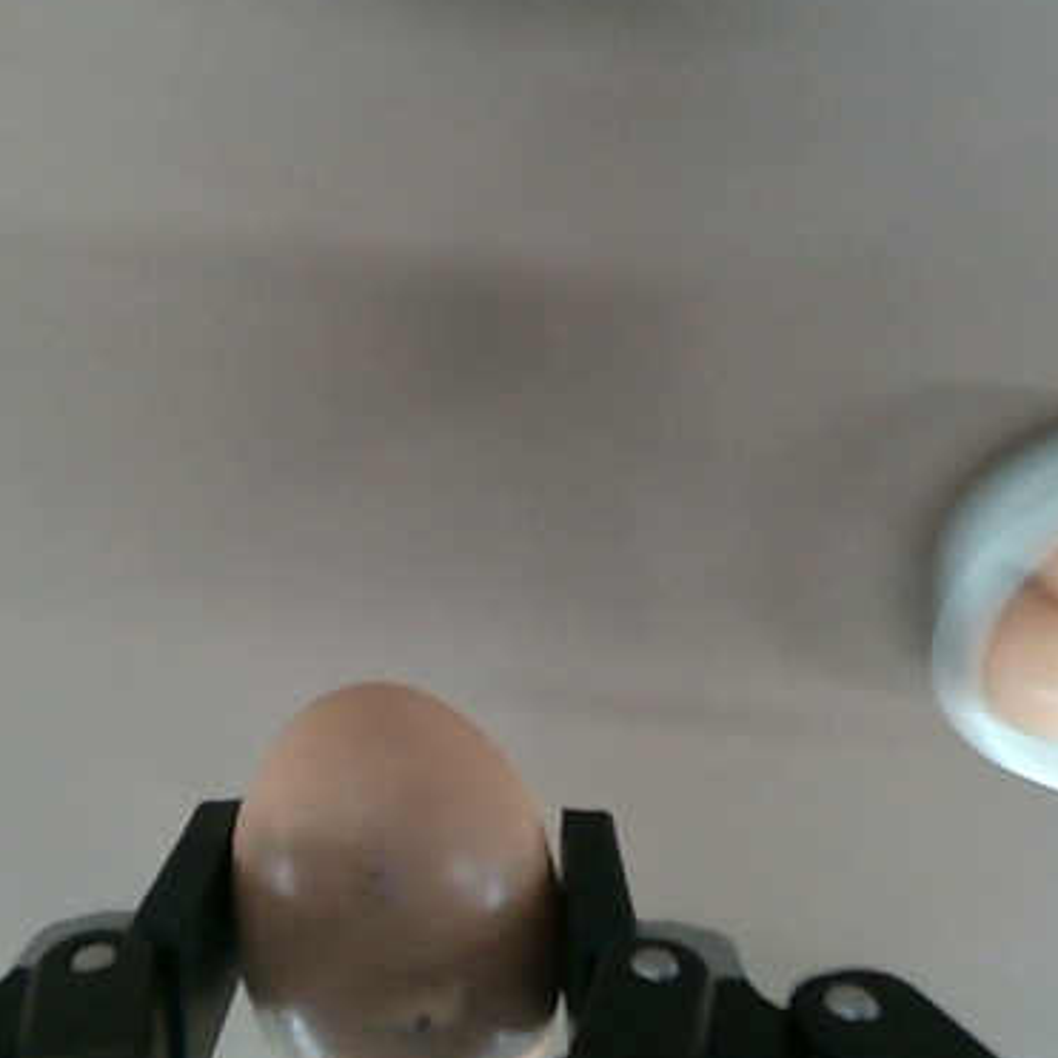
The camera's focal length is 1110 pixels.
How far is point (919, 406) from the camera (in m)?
0.315
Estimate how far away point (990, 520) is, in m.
0.303
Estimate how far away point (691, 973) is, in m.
0.113
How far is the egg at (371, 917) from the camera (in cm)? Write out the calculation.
True size: about 3.8 cm
Endpoints: (238, 926), (554, 906)
Apparent size = sqrt((554 - 238)^2 + (926 - 906)^2) = 317 px
Distance from the camera = focal length * true size / apparent size = 1110 * 3.8 / 317 = 13.3 cm
